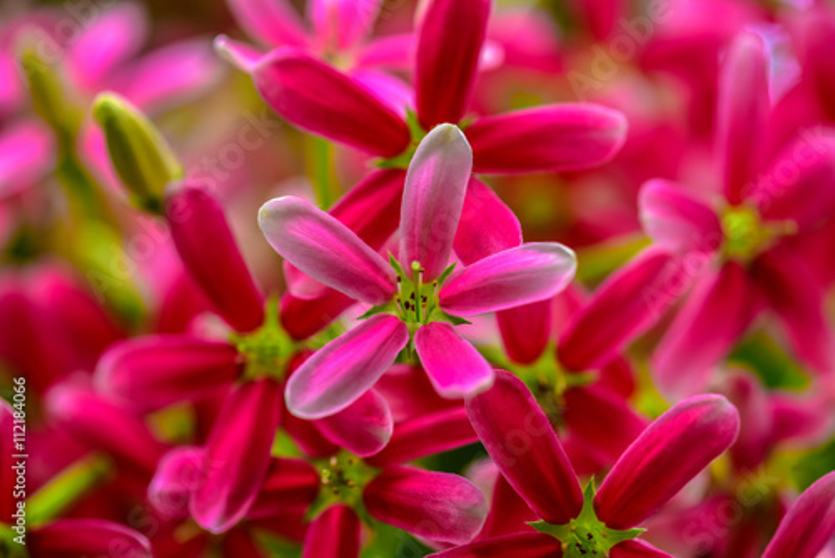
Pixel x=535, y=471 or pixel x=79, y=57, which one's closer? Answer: pixel x=535, y=471
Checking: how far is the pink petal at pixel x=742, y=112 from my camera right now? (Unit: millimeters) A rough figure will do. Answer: 159 millimetres
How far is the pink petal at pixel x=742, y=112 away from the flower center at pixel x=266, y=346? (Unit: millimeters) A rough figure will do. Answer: 57 millimetres
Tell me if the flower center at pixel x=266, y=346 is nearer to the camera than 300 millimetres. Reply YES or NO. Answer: YES
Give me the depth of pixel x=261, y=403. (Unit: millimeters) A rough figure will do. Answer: 145 millimetres
